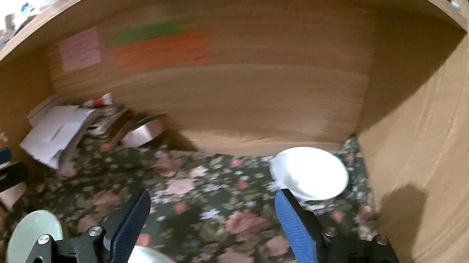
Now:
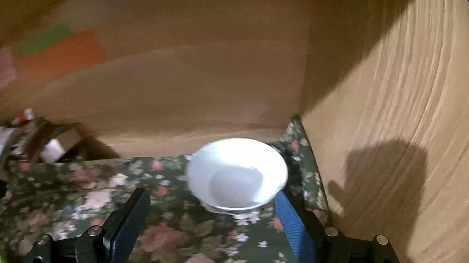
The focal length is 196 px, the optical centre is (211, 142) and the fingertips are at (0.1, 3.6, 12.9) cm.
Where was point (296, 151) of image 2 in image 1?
[351, 162]
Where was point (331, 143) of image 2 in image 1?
[380, 156]
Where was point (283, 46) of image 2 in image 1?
[351, 77]
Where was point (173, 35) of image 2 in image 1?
[267, 54]
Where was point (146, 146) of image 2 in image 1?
[226, 145]
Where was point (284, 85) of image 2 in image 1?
[347, 108]
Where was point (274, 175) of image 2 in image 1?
[336, 179]
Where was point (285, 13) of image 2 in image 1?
[356, 51]
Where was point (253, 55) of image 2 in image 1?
[328, 81]
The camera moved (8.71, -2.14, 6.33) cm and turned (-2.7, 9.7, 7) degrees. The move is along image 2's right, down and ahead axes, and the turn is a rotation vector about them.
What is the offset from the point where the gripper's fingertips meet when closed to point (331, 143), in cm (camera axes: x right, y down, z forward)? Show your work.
Match in image 1: (380, 156)
Lens distortion: too large to triangulate
Estimated depth: about 21.7 cm
Right of the camera: about 15.3 cm
Down from the camera: about 0.1 cm
From the fingertips = (right, down, depth) - fingertips = (15.3, 0.1, 21.7) - (0.1, 3.6, 12.9) = (15.2, -3.5, 8.8) cm
Between the fingers? no
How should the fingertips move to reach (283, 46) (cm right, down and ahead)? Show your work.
Match in image 1: (351, 77)
Lens distortion: too large to triangulate
Estimated depth: about 24.8 cm
Right of the camera: about 10.5 cm
Down from the camera: about -14.0 cm
From the fingertips = (right, down, depth) - fingertips = (10.5, -14.0, 24.8) - (0.1, 3.6, 12.9) = (10.4, -17.6, 11.9) cm
Between the fingers? no
